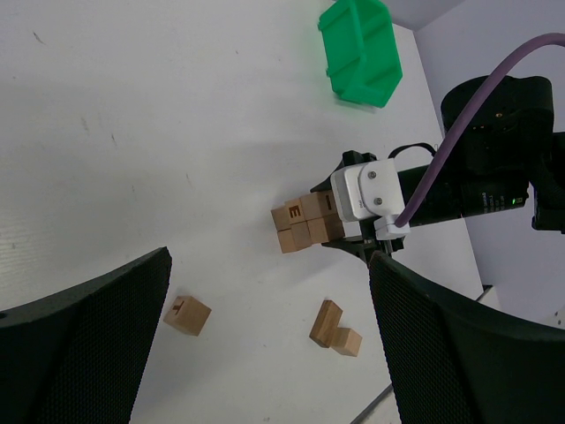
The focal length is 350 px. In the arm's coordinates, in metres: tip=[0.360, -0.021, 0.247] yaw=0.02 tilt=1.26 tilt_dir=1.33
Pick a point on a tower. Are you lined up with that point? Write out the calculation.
Tower: pixel (306, 223)
Spot straight below the gripper: (118, 285)
Gap right in the picture ≈ 0.191 m
Gap up in the picture ≈ 0.084 m
Picture right, in the arm's axes = (cos(yaw), sin(yaw)) = (cos(0.02), sin(0.02)) = (1.000, 0.020)
Picture up, in the arm's axes = (-sin(yaw), cos(yaw)) = (-0.020, 1.000)
Move = gap right × picture right + gap up × picture up = 0.191 × (1.000, 0.020) + 0.084 × (-0.020, 1.000) = (0.189, 0.088) m
Goal = tip + move = (0.360, -0.021) + (0.189, 0.088) = (0.549, 0.067) m
Distance to move = √(0.189² + 0.088²) = 0.208 m
Lined up (within 0.02 m)? 0.208 ≥ 0.02, so no
